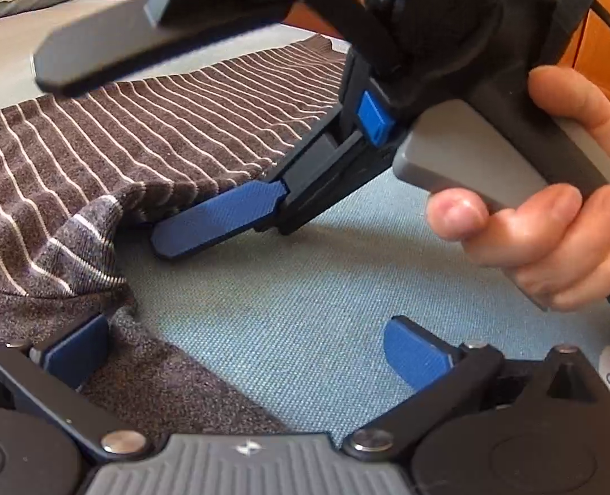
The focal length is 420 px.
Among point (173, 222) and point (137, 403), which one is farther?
point (173, 222)

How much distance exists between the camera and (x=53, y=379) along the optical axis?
7.3cm

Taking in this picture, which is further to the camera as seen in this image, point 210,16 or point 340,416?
point 340,416

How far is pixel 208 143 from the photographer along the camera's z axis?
254mm

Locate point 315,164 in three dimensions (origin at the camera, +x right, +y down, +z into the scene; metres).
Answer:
(0.004, -0.031, 0.159)

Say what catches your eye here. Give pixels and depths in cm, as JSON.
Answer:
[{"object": "sweater", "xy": [37, 176], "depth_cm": 19.8}, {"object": "bed", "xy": [280, 323], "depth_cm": 16.1}]

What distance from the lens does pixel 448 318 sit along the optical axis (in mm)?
183

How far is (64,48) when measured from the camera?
0.064m

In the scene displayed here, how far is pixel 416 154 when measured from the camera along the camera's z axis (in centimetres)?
12.1

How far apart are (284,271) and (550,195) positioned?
11.3 centimetres

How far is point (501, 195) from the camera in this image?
0.124 m

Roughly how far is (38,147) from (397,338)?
22.9 centimetres

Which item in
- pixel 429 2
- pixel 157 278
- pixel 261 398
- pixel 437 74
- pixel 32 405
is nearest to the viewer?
pixel 32 405

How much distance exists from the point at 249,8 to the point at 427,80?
0.201 ft

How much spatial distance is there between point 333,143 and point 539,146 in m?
0.076

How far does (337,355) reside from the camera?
15.5 centimetres

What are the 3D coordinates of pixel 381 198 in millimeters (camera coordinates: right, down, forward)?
(46, -29, 249)

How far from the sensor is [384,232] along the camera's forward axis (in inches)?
8.75
